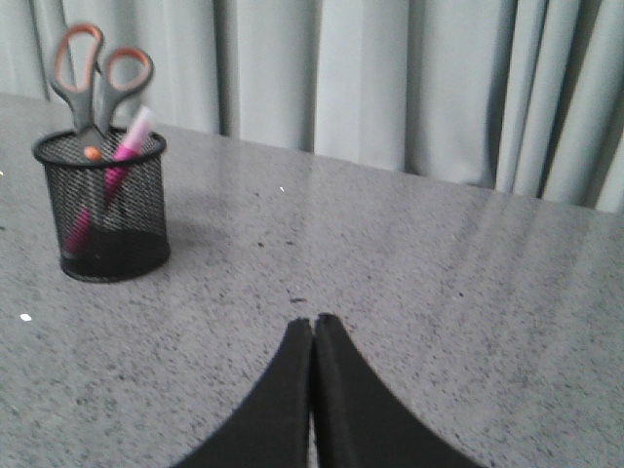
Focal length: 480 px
Tell me: the surface at (563, 215) or the surface at (30, 23), which is nearer the camera?

surface at (563, 215)

Which of these two is further from the camera: the surface at (476, 102), the surface at (411, 401)?

surface at (476, 102)

Not the pixel distance, the real one: how far is the surface at (274, 81) from the surface at (30, 23) in centimeters?

43.4

